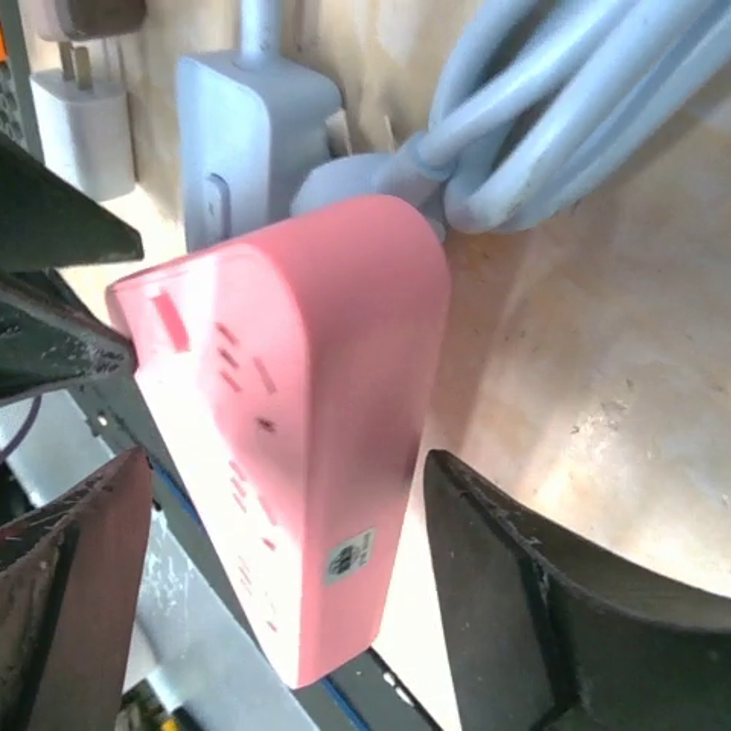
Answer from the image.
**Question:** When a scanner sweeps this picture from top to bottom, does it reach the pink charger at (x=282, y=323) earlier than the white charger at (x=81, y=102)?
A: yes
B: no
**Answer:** B

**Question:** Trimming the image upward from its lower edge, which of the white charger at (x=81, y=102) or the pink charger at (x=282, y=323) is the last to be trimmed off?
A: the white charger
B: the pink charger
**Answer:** A

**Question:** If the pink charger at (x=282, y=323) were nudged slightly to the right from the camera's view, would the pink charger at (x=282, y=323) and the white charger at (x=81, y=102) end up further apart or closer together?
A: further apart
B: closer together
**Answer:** A

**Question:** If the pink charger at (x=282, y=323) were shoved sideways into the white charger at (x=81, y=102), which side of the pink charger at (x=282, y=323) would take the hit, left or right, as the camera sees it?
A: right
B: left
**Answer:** B

